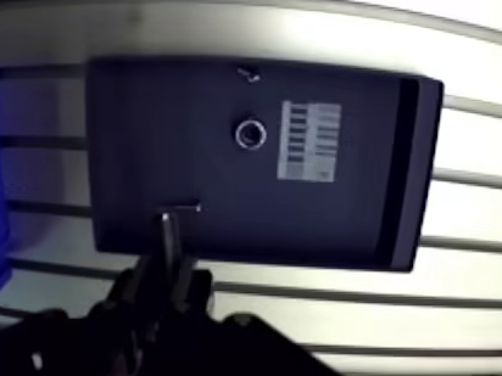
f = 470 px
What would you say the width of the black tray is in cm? approx. 12.9cm
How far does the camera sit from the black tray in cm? approx. 30.0cm
